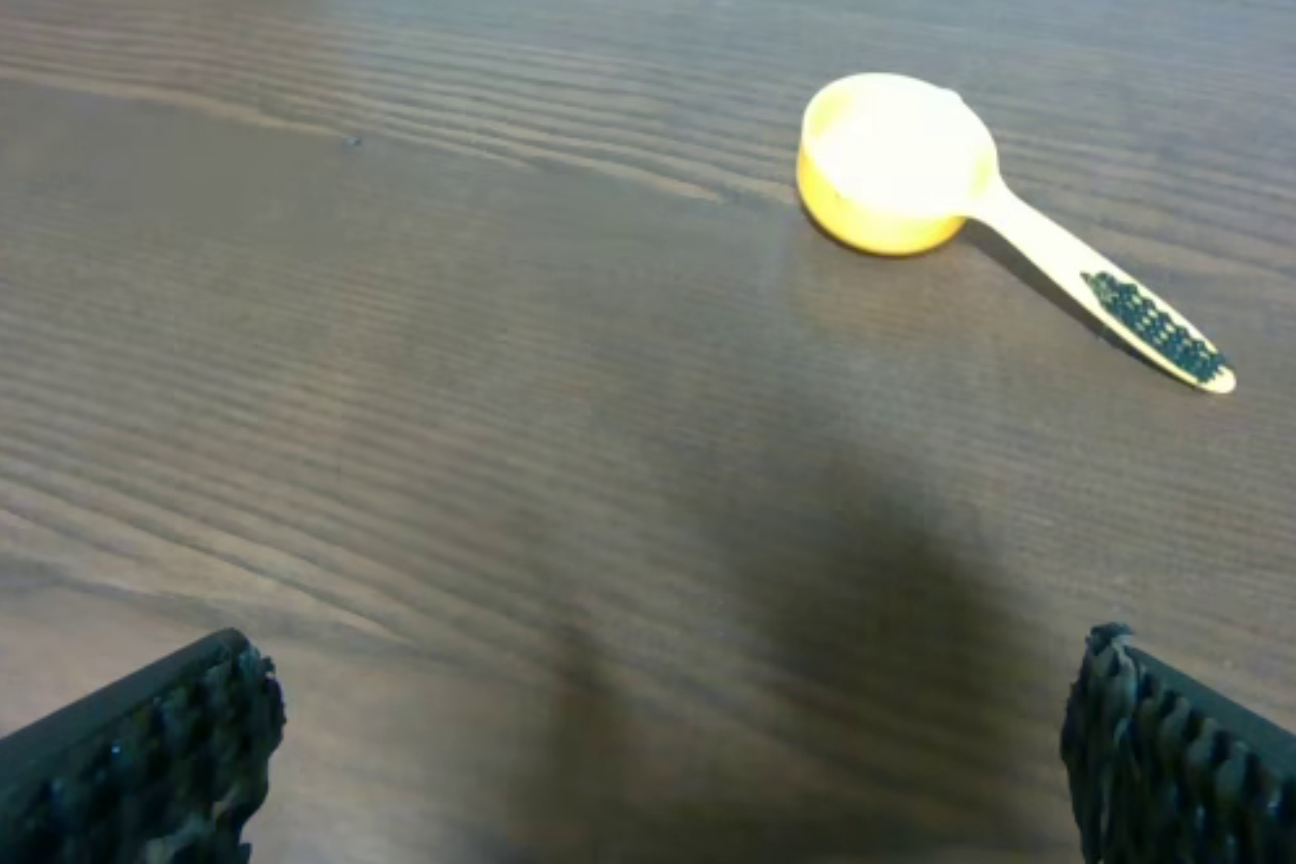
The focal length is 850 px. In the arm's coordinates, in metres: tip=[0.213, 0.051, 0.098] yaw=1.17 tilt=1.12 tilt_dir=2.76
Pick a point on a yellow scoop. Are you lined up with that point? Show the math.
Yellow scoop: at (896, 165)
Spot straight below the gripper: (691, 861)
Offset right in the picture ≈ 0.068 m
Offset up in the picture ≈ 0.196 m
Picture right, in the arm's axes = (cos(yaw), sin(yaw)) = (cos(1.17), sin(1.17)) = (0.390, 0.921)
Picture up, in the arm's axes = (-sin(yaw), cos(yaw)) = (-0.921, 0.390)
Move = offset right × picture right + offset up × picture up = 0.068 × (0.390, 0.921) + 0.196 × (-0.921, 0.390) = (-0.154, 0.139) m
New position = tip + move = (0.213, 0.051) + (-0.154, 0.139) = (0.059, 0.190) m
Length of the move = √((-0.154)² + 0.139²) = 0.207 m
Lined up (within 0.02 m)? 0.207 ≥ 0.02, so no
